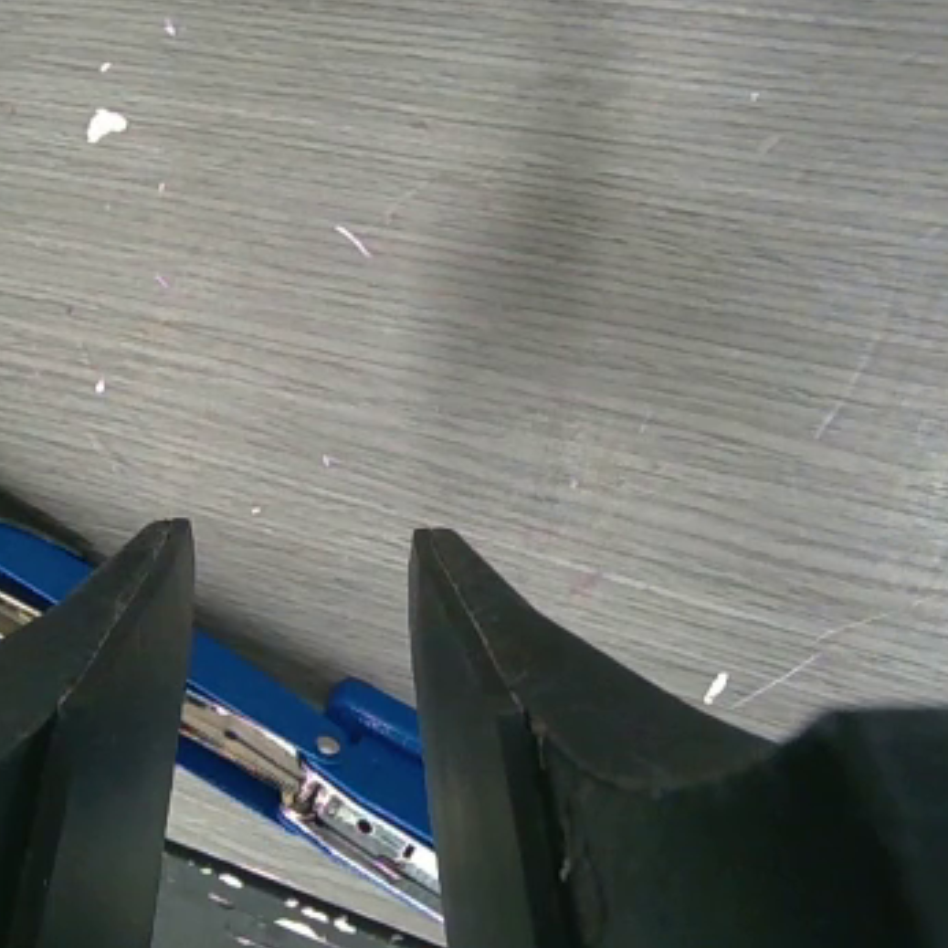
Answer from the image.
Quick check: fingertips to the blue stapler, along the approach axis, how far (millimeters)? Just the number.

11

